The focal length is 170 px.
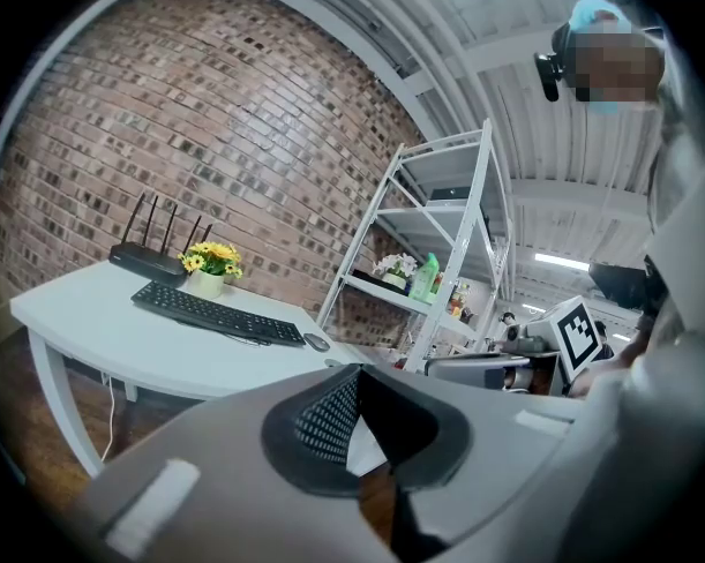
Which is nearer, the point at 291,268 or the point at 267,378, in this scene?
the point at 267,378

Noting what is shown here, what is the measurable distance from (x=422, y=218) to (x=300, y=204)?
60.5 centimetres

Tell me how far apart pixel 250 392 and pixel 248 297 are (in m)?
0.730

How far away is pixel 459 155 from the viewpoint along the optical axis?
28.65 inches

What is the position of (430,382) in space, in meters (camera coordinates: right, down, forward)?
(0.040, 0.052, 0.078)

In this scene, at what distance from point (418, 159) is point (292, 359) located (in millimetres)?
1226

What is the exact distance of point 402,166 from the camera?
3.329 ft

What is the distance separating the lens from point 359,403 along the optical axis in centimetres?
10.1

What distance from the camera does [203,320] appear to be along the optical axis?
314 mm

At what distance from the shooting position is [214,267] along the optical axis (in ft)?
1.556

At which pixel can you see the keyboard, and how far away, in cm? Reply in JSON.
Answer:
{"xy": [217, 316], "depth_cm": 35.8}

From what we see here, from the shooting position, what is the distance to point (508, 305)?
4478mm

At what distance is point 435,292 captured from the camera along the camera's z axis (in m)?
0.801

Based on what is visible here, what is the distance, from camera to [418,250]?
4.261 ft

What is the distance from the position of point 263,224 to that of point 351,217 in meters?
0.479

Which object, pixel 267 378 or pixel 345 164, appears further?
pixel 345 164

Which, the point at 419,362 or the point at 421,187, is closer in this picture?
the point at 419,362

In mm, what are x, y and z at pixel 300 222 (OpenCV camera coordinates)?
(-255, -291, 810)
